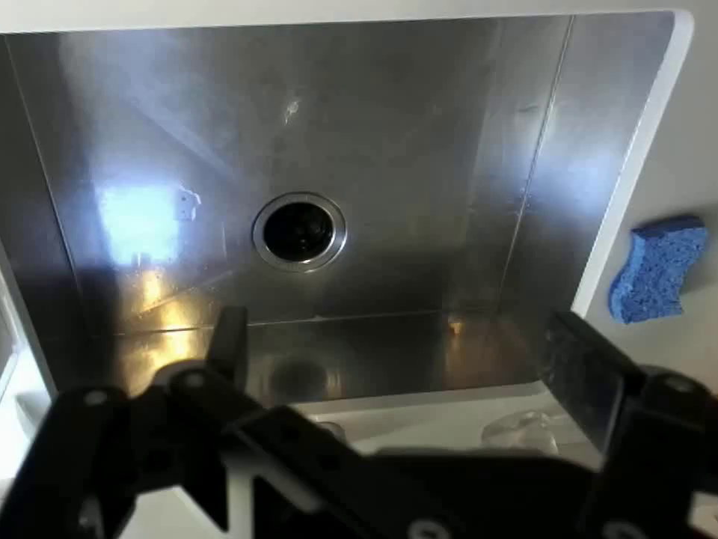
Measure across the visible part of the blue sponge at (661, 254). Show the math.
True size ~ 11.0 cm
Opposite edges: (639, 321), (674, 218)
Apparent size = sqrt((674 - 639)**2 + (321 - 218)**2) = 109 px
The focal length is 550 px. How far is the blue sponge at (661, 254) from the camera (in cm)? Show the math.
Distance from the camera = focal length * true size / apparent size = 550 * 11.0 / 109 = 55.5 cm
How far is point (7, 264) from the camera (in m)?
0.491
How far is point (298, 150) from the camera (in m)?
0.621
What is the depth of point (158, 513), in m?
0.647
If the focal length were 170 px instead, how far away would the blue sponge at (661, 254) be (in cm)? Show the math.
Distance from the camera = focal length * true size / apparent size = 170 * 11.0 / 109 = 17.2 cm
